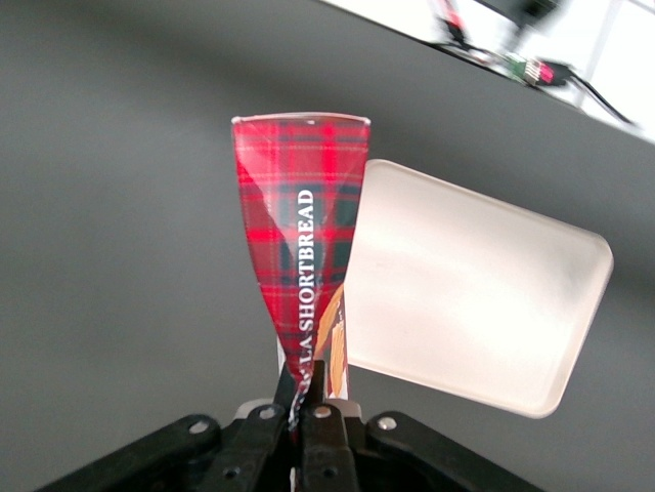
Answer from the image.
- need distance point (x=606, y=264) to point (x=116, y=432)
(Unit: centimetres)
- 70.2 centimetres
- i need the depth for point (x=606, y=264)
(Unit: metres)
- 0.551 metres
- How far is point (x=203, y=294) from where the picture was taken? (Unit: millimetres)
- 510 millimetres
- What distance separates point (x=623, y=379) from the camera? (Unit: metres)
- 0.569 metres
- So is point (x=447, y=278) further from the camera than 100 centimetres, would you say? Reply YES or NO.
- NO
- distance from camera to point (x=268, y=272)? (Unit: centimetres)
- 11.5 centimetres
